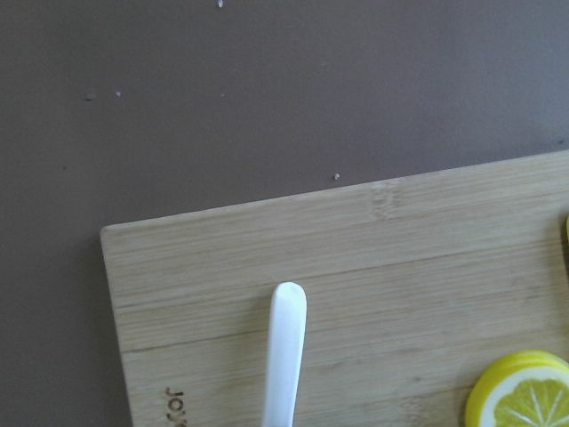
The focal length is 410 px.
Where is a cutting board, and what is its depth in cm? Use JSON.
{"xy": [431, 275], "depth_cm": 20.3}
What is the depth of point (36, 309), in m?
0.222
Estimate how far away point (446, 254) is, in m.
0.203
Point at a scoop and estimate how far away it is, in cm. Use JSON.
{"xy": [287, 324], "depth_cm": 19.0}
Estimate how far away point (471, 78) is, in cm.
21.8
